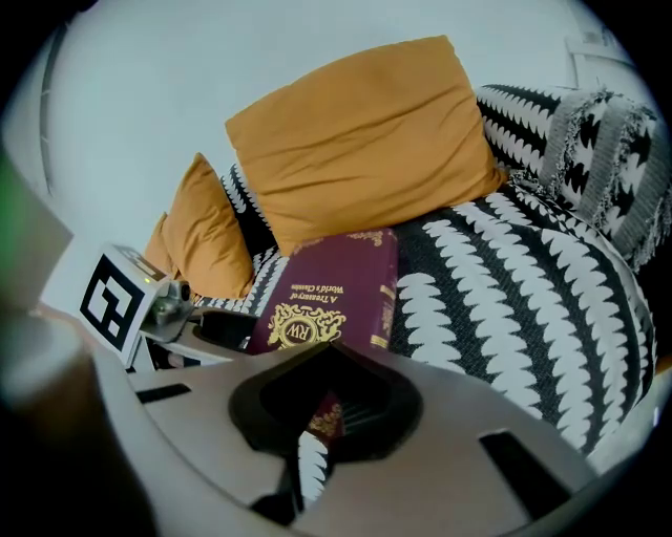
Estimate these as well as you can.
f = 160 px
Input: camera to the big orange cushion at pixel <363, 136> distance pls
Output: 8 in
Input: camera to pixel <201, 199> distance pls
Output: 11 in
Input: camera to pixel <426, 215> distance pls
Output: 9 in
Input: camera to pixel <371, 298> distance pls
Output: 6 in
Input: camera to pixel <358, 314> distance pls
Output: 5 in
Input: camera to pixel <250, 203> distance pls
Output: 18 in
